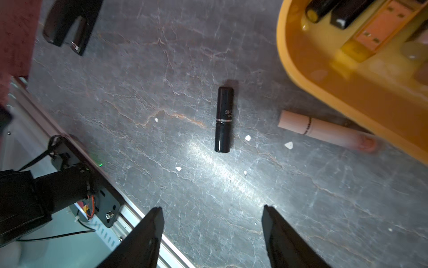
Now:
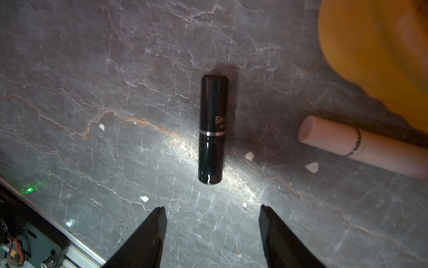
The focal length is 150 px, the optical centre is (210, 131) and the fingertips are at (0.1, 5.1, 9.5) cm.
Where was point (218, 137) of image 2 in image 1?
[227, 123]
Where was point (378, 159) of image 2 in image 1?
[323, 135]
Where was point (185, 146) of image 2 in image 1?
[207, 132]
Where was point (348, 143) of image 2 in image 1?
[302, 125]
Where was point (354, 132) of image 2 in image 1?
[307, 118]
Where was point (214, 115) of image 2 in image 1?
[225, 109]
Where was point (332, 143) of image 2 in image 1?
[293, 126]
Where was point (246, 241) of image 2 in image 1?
[246, 201]
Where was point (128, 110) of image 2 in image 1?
[173, 109]
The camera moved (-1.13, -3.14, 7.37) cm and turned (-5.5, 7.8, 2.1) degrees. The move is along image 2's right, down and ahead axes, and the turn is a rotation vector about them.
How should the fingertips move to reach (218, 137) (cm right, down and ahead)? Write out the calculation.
Same point in image 1: (227, 123)
Lens distortion: small
Without the rotation = (227, 123) rotated by (5.5, -7.8, -2.1) degrees = (206, 108)
Disparity in y = 108 - 137 = -29 px
Pixels from centre = 108 - 131 = -23 px
Depth = (focal length × move down - pixels from centre × move ahead) / disparity = (150 × (-3.14) - (-23) × 7.37) / (-29) = (-471 - (-169.51)) / (-29) = -301.49 / (-29) = 10.4 cm
Right of the camera = (x - centre x) × depth / focal length = (218 - 210) × 10.4 / 150 = 0.6 cm
Down from the camera = (y - centre y) × depth / focal length = (137 - 131) × 10.4 / 150 = 0.4 cm
From the fingertips = (right, down, depth) - fingertips = (0.6, 0.4, 10.4) - (0.1, 5.1, 9.5) = (0.5, -4.7, 0.9) cm
Between the fingers? no
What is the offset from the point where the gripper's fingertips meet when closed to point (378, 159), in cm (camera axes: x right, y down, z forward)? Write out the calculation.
Same point in image 1: (323, 135)
Lens distortion: small
Without the rotation = (323, 135) rotated by (5.5, -7.8, -2.1) degrees = (294, 117)
Disparity in x = 294 - 378 = -84 px
Pixels from centre = 294 - 210 = 84 px
Depth = (focal length × move right - pixels from centre × move ahead) / disparity = (150 × (-1.13) - 84 × 7.37) / (-84) = (-169.5 - 619.08) / (-84) = -788.58 / (-84) = 9.4 cm
Right of the camera = (x - centre x) × depth / focal length = (378 - 210) × 9.4 / 150 = 10.5 cm
Down from the camera = (y - centre y) × depth / focal length = (159 - 131) × 9.4 / 150 = 1.8 cm
From the fingertips = (right, down, depth) - fingertips = (10.5, 1.8, 9.4) - (0.1, 5.1, 9.5) = (10.4, -3.3, -0.1) cm
Between the fingers? no
